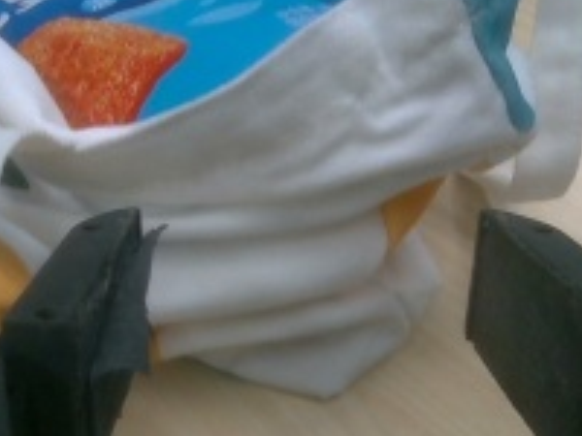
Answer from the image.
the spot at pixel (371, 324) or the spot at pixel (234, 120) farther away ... the spot at pixel (371, 324)
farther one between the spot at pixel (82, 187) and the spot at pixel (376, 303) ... the spot at pixel (376, 303)
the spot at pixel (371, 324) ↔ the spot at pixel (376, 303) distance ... 1.0 cm
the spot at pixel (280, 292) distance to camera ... 19.1 cm
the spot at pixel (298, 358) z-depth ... 22.3 cm
